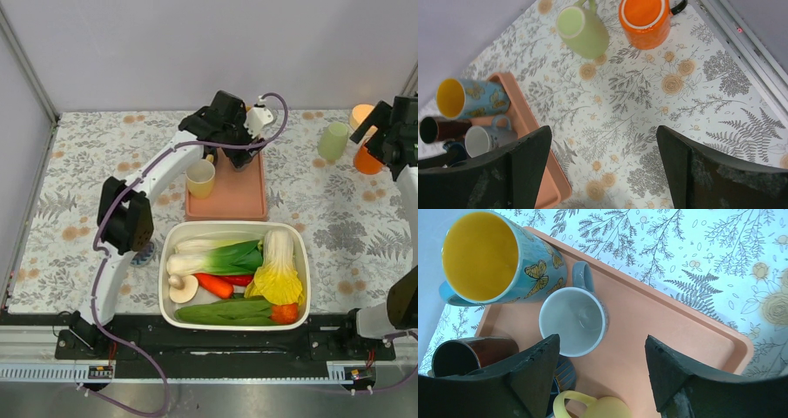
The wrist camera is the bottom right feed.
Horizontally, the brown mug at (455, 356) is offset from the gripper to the left.
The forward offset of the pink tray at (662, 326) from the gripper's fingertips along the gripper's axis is 2.8 inches.
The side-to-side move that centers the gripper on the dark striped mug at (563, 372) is 1.9 inches left.
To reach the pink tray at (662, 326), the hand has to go right.
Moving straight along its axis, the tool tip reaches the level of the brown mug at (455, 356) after 1.0 inches.
